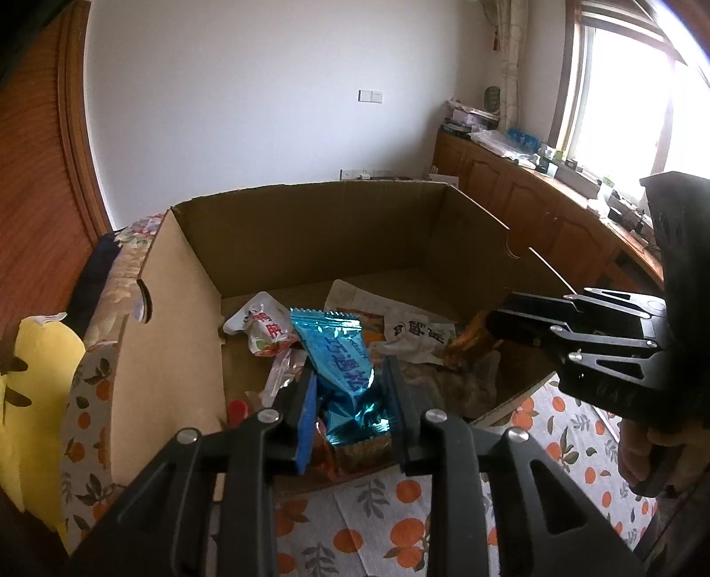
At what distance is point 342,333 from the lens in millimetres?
122

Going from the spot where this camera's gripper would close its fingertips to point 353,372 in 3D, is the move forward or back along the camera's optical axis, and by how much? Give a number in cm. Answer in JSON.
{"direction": "back", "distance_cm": 2.1}

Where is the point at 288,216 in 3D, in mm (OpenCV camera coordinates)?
(-63, -75, 254)

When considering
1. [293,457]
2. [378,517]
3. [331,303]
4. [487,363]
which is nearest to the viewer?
[293,457]

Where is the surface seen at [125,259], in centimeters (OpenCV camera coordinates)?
(-71.9, -10.8, 63.3)

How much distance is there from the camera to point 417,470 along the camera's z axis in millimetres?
66

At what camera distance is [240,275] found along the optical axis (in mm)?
277

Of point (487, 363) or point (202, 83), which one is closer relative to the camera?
point (487, 363)

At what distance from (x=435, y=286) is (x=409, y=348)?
13.8 centimetres

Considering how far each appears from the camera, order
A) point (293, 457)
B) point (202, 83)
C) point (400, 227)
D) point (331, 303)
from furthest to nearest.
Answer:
1. point (202, 83)
2. point (400, 227)
3. point (331, 303)
4. point (293, 457)

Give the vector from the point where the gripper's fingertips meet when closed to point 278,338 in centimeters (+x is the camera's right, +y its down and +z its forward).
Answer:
(-6.9, 0.7, 11.4)

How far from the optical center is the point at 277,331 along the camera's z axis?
0.248 m

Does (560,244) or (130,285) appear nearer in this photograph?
(130,285)

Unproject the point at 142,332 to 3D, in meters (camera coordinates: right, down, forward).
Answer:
(-0.121, 0.022, 0.121)

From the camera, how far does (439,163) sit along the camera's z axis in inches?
73.49

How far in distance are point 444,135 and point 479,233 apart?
1.920 meters

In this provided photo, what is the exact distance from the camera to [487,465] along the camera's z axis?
63 millimetres

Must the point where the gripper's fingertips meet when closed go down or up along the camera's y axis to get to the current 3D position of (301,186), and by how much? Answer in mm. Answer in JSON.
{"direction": "up", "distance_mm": 135}

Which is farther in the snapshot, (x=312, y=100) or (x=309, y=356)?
(x=312, y=100)

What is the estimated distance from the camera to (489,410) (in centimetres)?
20.9

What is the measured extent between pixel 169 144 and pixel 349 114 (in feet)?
3.938

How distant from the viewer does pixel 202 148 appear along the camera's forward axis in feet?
4.457

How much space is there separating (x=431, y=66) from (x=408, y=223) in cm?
194.3

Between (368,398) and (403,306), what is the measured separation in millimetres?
178

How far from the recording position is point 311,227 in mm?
270

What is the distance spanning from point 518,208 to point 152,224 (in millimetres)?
1801

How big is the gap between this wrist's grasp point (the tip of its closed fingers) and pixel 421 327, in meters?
0.122
